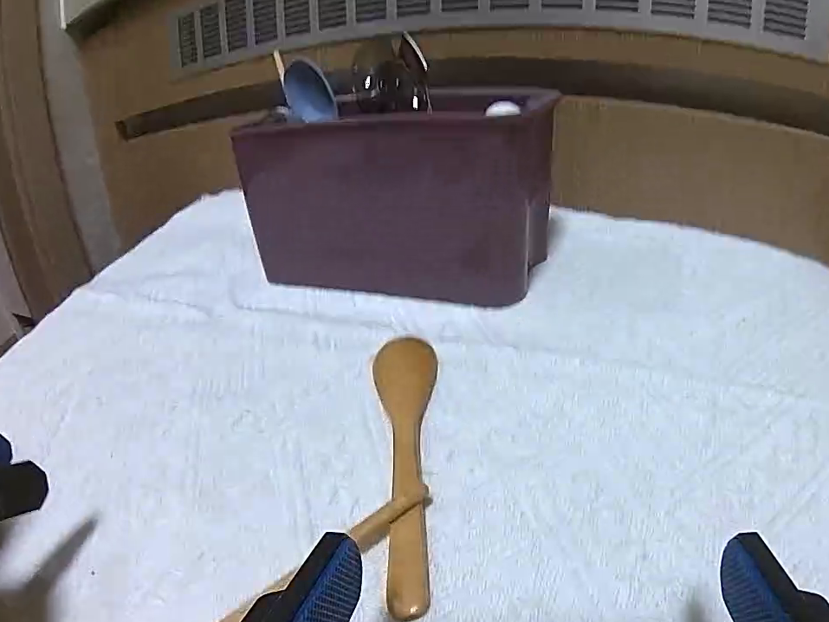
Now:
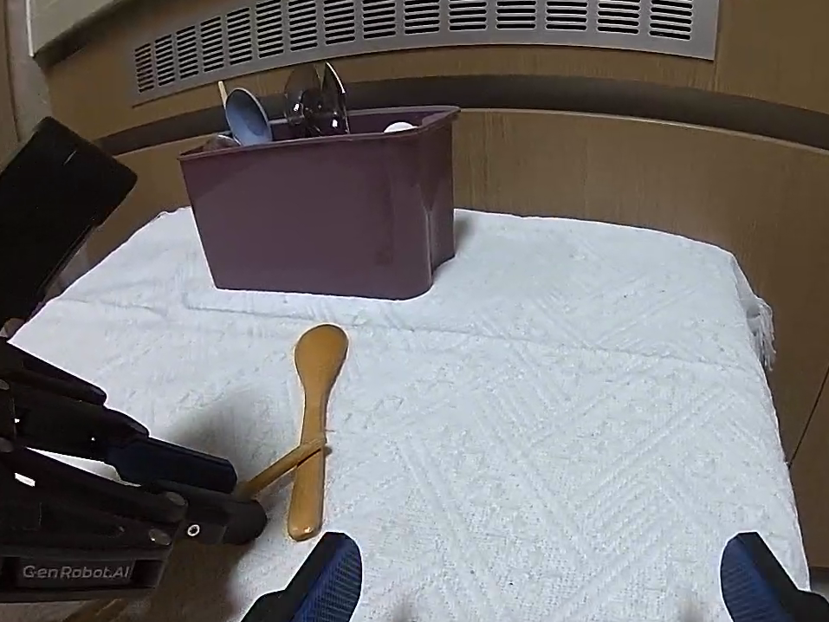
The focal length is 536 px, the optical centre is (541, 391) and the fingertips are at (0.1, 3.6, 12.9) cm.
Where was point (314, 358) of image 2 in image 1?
[400, 379]
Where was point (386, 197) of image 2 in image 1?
[477, 189]
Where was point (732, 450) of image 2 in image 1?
out of view
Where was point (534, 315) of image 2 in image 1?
[652, 337]
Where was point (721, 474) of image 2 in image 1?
out of view
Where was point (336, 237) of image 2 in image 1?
[419, 233]
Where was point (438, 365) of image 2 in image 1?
[552, 394]
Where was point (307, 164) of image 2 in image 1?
[383, 146]
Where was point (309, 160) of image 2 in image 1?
[385, 142]
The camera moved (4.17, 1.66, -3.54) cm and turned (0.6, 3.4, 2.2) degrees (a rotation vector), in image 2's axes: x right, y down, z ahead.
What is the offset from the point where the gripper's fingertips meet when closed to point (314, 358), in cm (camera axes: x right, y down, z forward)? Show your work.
In image 1: (400, 379)
Lens distortion: too large to triangulate
Depth by eye ≈ 25.6 cm
Right of the camera ≈ -11.6 cm
Down from the camera ≈ -1.7 cm
Offset = (right, down, depth) - fingertips = (-11.6, -1.7, 25.6) - (0.1, 3.6, 12.9) = (-11.7, -5.3, 12.7) cm
If I closed now, would that point be between the fingertips? no
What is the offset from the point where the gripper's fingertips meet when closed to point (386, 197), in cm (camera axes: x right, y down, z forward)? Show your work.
In image 1: (477, 189)
Lens distortion: too large to triangulate
Depth by eye ≈ 27.6 cm
Right of the camera ≈ -8.7 cm
Down from the camera ≈ -10.8 cm
Offset = (right, down, depth) - fingertips = (-8.7, -10.8, 27.6) - (0.1, 3.6, 12.9) = (-8.8, -14.4, 14.7) cm
If I closed now, would that point be between the fingertips? no
